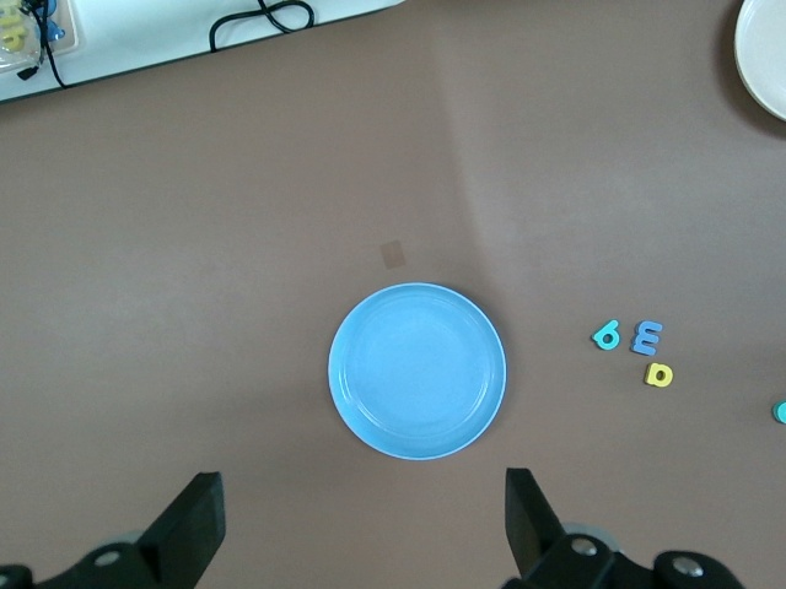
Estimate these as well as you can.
In the real world, how wide is the blue plate at (x=415, y=367) in centimetres? A rough figure will do.
20 cm

